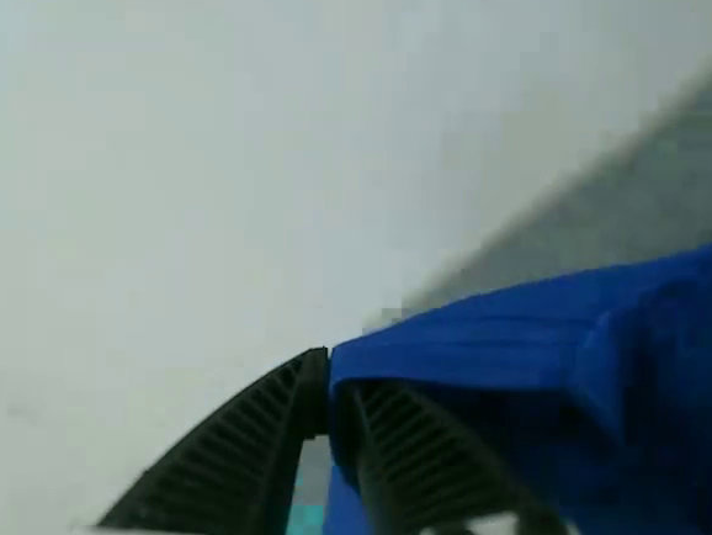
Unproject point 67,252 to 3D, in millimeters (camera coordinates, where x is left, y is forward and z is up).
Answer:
(220, 429, 12)

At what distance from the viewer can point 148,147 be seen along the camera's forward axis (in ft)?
1.324

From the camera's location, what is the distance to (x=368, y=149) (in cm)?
46.4

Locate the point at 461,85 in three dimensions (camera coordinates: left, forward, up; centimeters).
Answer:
(-8.5, 45.2, 14.7)

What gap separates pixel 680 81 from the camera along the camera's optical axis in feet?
1.634

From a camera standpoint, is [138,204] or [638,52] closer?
[138,204]

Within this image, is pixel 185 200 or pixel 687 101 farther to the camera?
pixel 687 101

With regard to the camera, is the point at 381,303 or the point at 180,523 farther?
the point at 381,303

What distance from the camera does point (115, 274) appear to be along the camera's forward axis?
1.495ft

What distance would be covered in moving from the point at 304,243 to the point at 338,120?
0.116m

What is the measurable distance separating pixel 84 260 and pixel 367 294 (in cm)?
25.3

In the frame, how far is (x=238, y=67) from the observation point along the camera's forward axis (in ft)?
1.285

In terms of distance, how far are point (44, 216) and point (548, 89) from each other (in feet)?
1.347

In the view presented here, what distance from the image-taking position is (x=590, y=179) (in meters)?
0.504

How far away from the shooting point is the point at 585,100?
486 millimetres

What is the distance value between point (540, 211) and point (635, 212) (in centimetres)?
8.3

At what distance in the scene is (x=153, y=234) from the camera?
1.464 ft
